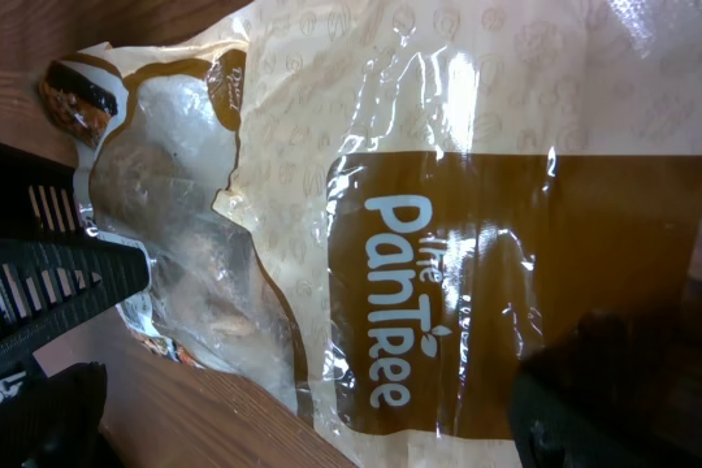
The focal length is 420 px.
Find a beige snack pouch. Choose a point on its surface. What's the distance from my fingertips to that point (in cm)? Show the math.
Where the fingertips would meet: pixel (307, 387), depth ≈ 9.5 cm
Beige snack pouch: pixel (463, 142), depth ≈ 8.3 cm
Forward = object depth - fingertip depth = 8.3 - 9.5 = -1.2 cm
Right of the fingertips ≈ 3.1 cm
Down from the fingertips ≈ -5.3 cm
Straight-line distance = sqrt(forward^2 + right^2 + down^2) = sqrt((-1.2)^2 + 3.1^2 + (-5.3)^2) = 6.3 cm
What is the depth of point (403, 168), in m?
0.089
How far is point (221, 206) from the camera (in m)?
0.122
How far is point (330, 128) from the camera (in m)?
0.096
